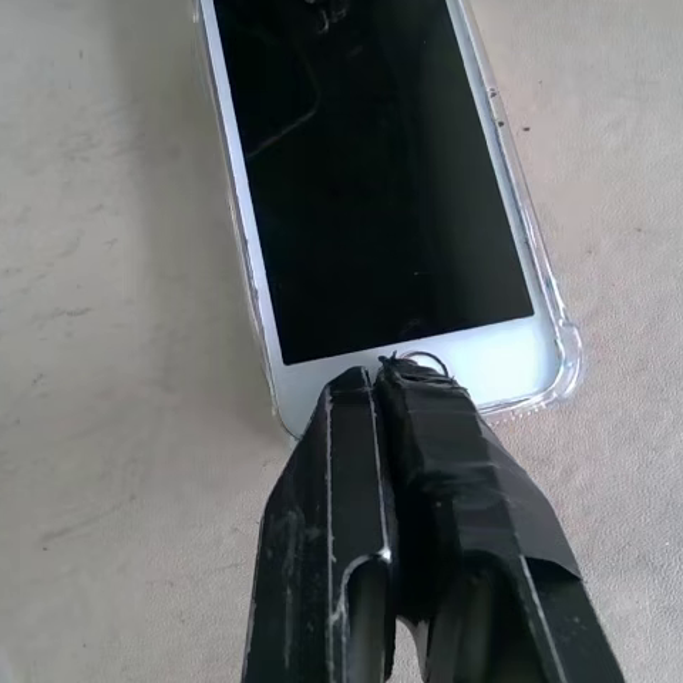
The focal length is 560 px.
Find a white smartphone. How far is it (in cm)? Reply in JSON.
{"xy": [379, 214], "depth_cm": 10.9}
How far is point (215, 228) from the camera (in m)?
0.12
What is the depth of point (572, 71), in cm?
11.6
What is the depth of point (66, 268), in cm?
12.1
